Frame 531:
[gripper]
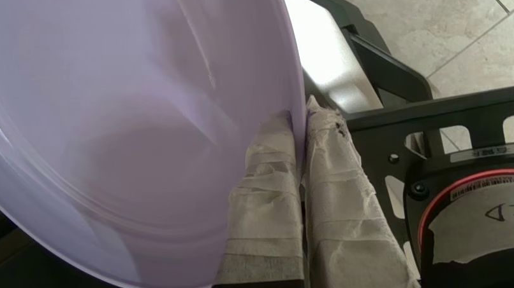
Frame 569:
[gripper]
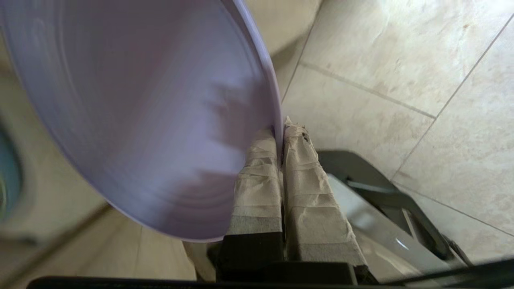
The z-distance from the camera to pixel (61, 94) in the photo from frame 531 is 20cm.
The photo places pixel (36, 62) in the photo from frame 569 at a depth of 17cm.
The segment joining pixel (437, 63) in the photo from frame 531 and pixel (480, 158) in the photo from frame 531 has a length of 49cm.
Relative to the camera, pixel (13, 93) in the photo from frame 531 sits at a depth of 20cm.
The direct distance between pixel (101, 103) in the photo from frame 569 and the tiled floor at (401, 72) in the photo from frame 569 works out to 58cm.
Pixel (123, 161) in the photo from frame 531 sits 20cm from the camera.
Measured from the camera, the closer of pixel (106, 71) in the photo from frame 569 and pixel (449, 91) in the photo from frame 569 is pixel (106, 71) in the photo from frame 569.
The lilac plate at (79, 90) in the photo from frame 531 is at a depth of 19cm.
